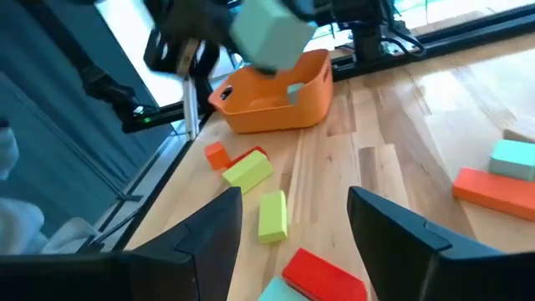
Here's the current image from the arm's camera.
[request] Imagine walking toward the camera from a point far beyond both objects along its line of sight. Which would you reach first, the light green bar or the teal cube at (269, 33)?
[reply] The light green bar
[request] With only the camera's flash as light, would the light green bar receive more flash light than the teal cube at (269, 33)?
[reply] No
